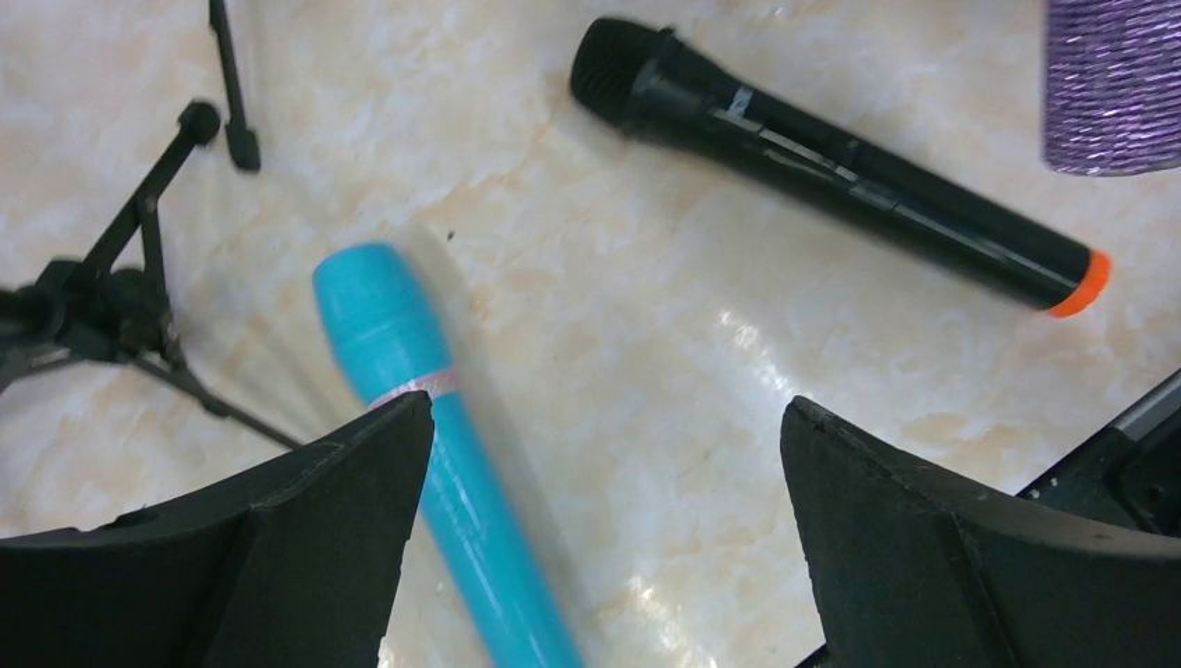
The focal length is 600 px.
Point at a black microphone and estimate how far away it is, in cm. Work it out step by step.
Location: (645, 82)
Endpoints: (581, 46), (1084, 307)
Size in the image = √((1084 - 581)² + (307 - 46)²) = 567 px
Real size ≈ 24.2 cm
Depth = focal length × real size / size in the image = 600 × 24.2 / 567 = 25.6 cm
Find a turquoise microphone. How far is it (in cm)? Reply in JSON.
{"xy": [383, 330], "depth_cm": 23.2}
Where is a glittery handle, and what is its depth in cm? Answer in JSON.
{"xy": [1113, 49], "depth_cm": 14.2}
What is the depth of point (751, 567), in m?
0.260
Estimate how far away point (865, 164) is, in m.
0.254
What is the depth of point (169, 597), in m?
0.060
